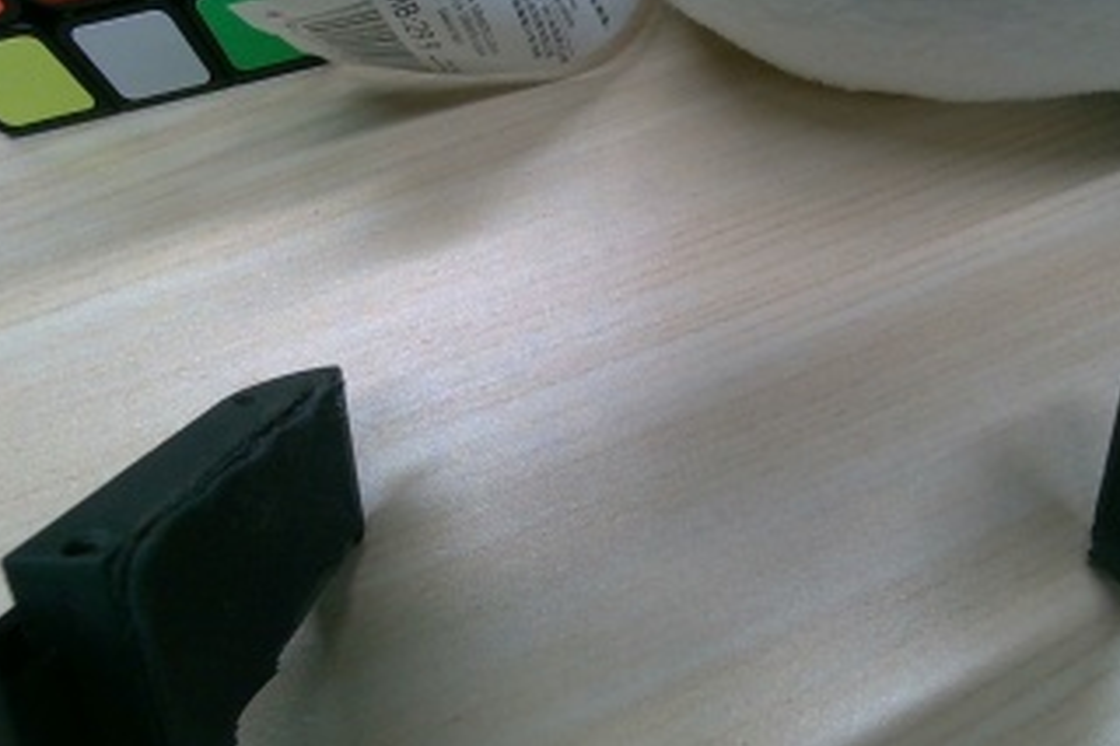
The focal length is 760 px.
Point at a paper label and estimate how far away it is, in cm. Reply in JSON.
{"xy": [495, 8], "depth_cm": 11.1}
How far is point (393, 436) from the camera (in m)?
0.103
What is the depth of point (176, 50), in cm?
12.0
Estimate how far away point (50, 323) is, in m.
0.111
